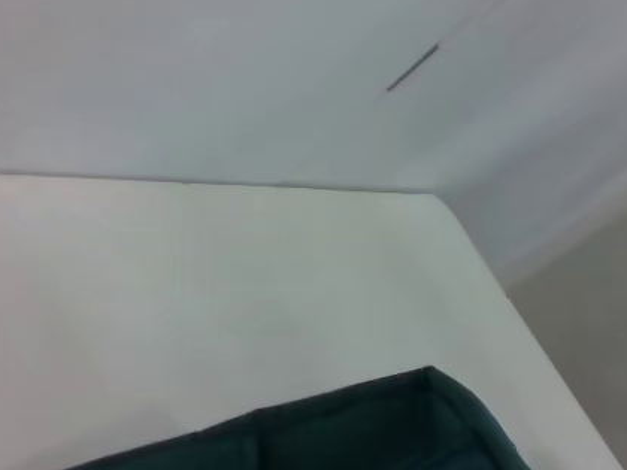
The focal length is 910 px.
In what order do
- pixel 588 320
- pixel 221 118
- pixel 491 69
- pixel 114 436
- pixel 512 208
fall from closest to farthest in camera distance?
pixel 114 436 → pixel 221 118 → pixel 491 69 → pixel 512 208 → pixel 588 320

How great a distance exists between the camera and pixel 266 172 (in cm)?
59.4

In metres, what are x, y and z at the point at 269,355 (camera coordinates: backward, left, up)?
(-0.510, 0.025, -0.068)

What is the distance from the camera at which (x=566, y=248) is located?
137.3cm

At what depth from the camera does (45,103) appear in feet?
1.338

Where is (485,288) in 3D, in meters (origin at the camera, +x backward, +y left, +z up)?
(-0.783, -0.149, -0.047)

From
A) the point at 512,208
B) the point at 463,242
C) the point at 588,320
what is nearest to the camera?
the point at 463,242

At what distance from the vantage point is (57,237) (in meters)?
0.445

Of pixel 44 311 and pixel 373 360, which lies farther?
pixel 373 360

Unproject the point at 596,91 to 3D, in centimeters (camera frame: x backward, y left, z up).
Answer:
(-77.5, -23.7, 12.0)

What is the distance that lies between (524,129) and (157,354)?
436 mm

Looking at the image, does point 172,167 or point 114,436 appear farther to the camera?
point 172,167

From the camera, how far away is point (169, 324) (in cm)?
46.5

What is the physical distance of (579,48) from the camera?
2.184 feet

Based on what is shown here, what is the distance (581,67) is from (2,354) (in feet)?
1.635

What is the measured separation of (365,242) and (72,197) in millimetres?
261

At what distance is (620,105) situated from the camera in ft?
2.785

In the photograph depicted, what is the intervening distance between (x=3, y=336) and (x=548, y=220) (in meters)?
0.870

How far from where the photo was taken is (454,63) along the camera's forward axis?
1.903 ft

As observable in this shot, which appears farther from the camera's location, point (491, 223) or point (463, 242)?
point (491, 223)

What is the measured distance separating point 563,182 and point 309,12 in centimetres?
62.9

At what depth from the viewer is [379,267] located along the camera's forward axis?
2.188 ft

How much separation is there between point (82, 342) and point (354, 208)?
1.041 feet
